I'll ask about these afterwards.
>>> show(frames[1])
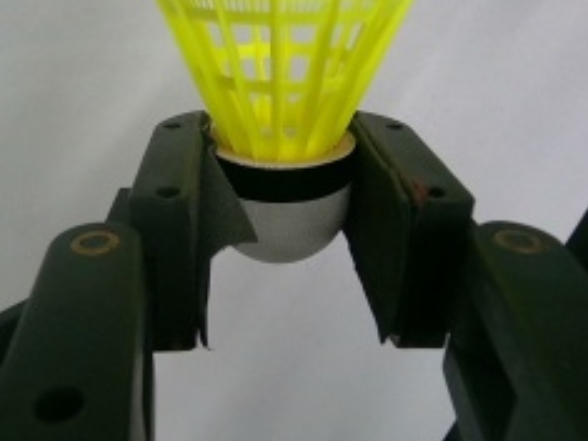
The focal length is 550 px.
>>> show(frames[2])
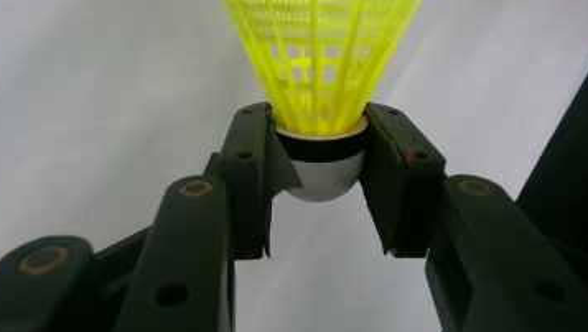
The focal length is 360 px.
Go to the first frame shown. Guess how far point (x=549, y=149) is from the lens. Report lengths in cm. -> In camera coordinates, point (x=549, y=149) has a depth of 22.2 centimetres.
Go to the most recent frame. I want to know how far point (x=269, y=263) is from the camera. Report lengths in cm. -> Relative to the camera, point (x=269, y=263) sits at a depth of 15.9 centimetres.
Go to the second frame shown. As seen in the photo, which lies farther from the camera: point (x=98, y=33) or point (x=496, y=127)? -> Between point (x=98, y=33) and point (x=496, y=127), the object deeper in the scene is point (x=496, y=127).
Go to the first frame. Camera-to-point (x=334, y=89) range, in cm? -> Relative to the camera, point (x=334, y=89) sits at a depth of 8.7 centimetres.
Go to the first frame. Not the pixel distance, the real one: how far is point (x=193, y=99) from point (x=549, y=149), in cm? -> From point (x=193, y=99) to point (x=549, y=149) it is 14.2 centimetres.
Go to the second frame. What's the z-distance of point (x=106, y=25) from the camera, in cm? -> The distance from the camera to point (x=106, y=25) is 12.9 centimetres.
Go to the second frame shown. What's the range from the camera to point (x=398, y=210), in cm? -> Point (x=398, y=210) appears at a camera distance of 8.1 centimetres.
